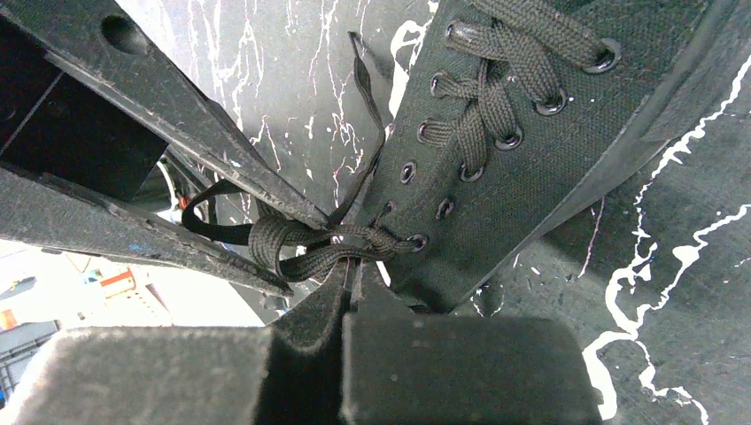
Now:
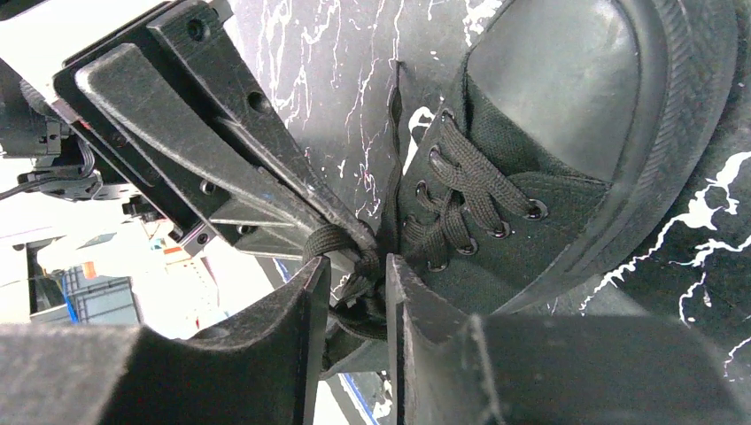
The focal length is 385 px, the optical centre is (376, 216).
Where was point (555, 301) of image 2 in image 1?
[602, 203]
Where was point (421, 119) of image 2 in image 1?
[407, 36]
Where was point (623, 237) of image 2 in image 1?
[717, 69]
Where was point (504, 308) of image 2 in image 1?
[556, 212]
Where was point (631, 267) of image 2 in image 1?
[700, 133]
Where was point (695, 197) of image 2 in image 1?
out of view
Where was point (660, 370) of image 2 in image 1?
on the gripper
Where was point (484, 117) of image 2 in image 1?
out of view
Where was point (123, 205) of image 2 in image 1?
hidden
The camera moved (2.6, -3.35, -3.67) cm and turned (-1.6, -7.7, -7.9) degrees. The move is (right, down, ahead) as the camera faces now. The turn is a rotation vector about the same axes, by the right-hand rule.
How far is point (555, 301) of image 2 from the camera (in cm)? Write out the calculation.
In image 1: (602, 203)
Lens distortion: small
Without the rotation = (602, 203) rotated by (1.6, 7.7, 7.9) degrees = (678, 228)
Disparity in x = 678 − 555 = 123 px
Pixels from centre = 678 − 376 = 302 px
Depth = (focal length × move right − pixels from centre × move ahead) ÷ disparity = (385 × 2.6 − 302 × (-3.67)) ÷ 123 = (1001 − (-1108.34)) ÷ 123 = 2109.34 ÷ 123 = 17.1 cm
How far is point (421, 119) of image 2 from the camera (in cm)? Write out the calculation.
In image 1: (407, 36)
Lens distortion: small
Without the rotation = (407, 36) rotated by (1.6, 7.7, 7.9) degrees = (487, 28)
Disparity in y = 28 − 119 = -91 px
Pixels from centre = 28 − 216 = -188 px
Depth = (focal length × move down − pixels from centre × move ahead) ÷ disparity = (385 × (-3.35) − (-188) × (-3.67)) ÷ (-91) = (-1289.75 − 689.96) ÷ (-91) = -1979.71 ÷ (-91) = 21.8 cm
